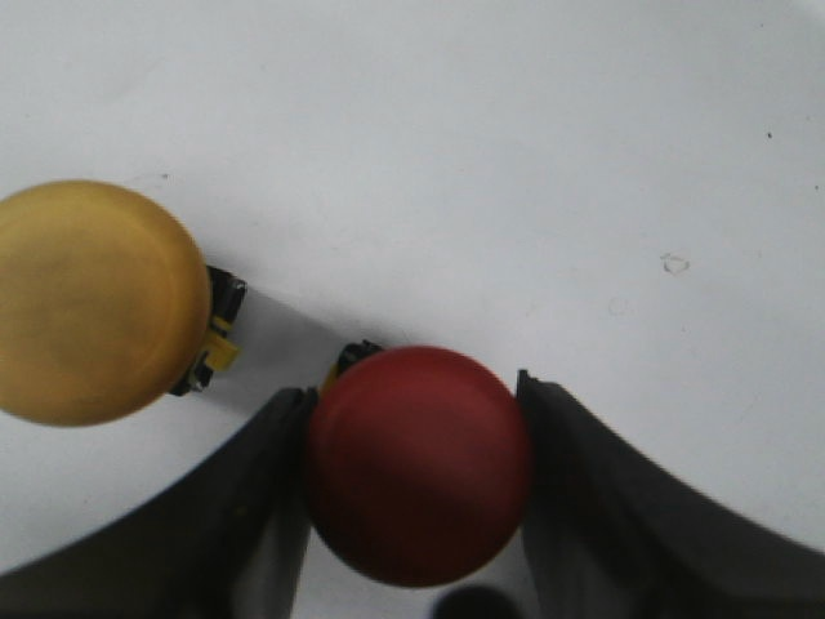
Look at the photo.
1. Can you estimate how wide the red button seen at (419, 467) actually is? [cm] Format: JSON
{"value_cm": 3.7}
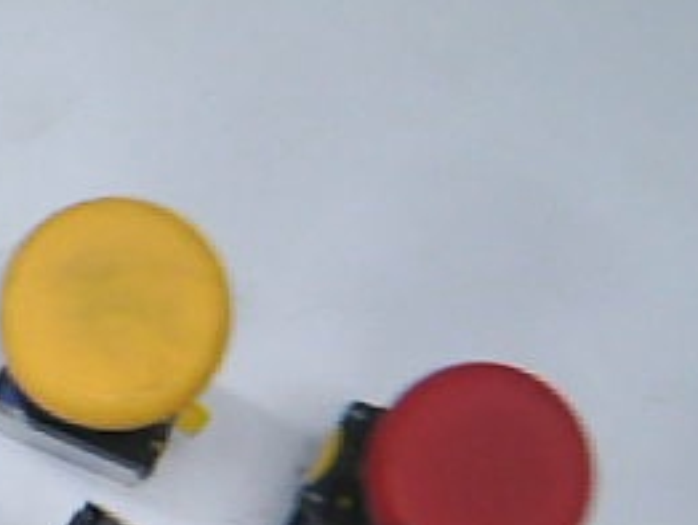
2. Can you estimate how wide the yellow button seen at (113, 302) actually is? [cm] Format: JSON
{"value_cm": 3.6}
